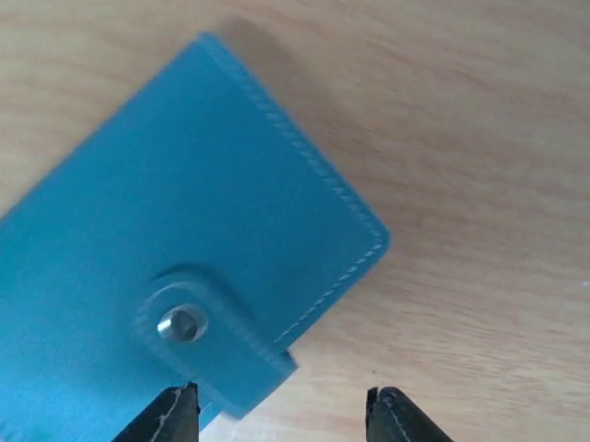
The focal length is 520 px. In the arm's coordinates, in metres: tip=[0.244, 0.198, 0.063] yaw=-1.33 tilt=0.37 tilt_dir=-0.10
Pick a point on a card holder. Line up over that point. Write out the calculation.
Card holder: pixel (145, 316)
Spot straight below the gripper: (266, 358)
Error right in the picture ≈ -0.028 m
Error up in the picture ≈ 0.011 m
Picture right, in the arm's axes = (cos(yaw), sin(yaw)) = (cos(-1.33), sin(-1.33)) = (0.238, -0.971)
Picture up, in the arm's axes = (-sin(yaw), cos(yaw)) = (0.971, 0.238)
Move = error right × picture right + error up × picture up = -0.028 × (0.238, -0.971) + 0.011 × (0.971, 0.238) = (0.004, 0.030) m
New position = tip + move = (0.244, 0.198) + (0.004, 0.030) = (0.248, 0.228) m
Length of the move = √(0.004² + 0.030²) = 0.030 m
Lined up before moving (within 0.02 m)? 0.030 ≥ 0.02, so no
